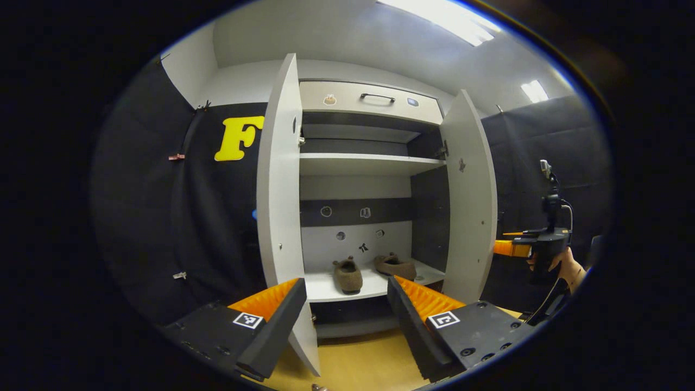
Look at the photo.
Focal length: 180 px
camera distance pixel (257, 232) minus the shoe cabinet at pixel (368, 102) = 31.6 cm
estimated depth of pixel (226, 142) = 82.8 cm
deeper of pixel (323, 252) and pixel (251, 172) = pixel (251, 172)
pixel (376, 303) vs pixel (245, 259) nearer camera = pixel (376, 303)
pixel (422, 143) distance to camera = 66.1 cm
